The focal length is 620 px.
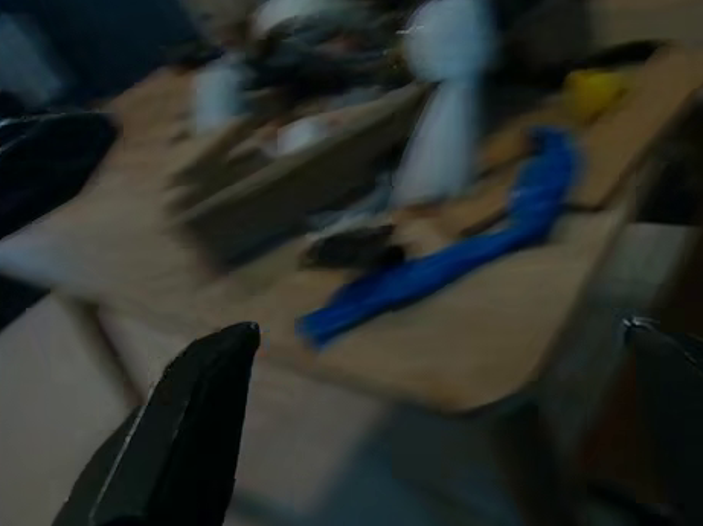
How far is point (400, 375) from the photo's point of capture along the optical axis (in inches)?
10.43

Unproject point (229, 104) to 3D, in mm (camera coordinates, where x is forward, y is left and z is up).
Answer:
(567, 110, 144)

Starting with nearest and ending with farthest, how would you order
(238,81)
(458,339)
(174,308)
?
(458,339) → (174,308) → (238,81)

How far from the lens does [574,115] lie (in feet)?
1.202

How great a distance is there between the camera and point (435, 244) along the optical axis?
331 mm

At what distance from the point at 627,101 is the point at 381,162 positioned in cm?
15.7

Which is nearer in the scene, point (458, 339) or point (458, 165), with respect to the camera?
point (458, 339)

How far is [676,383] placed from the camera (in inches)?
3.52

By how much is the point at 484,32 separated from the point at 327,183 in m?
0.137

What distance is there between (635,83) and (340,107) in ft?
0.692

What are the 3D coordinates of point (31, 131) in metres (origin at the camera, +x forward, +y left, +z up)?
(0.193, 0.097, 0.040)

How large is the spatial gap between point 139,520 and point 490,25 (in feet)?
1.225

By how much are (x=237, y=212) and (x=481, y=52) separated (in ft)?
0.597

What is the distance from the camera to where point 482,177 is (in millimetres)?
363

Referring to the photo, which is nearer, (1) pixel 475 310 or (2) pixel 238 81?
(1) pixel 475 310

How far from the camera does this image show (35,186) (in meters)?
0.201

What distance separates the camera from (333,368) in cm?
29.6

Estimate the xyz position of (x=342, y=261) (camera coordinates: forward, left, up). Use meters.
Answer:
(0.340, 0.005, 0.001)

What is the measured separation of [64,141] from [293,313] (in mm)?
176

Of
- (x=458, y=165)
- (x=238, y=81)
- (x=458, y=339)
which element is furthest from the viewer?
(x=238, y=81)

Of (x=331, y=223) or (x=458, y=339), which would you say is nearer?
(x=458, y=339)

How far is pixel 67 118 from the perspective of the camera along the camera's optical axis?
19.8cm

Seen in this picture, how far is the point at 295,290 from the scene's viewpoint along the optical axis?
0.372 metres
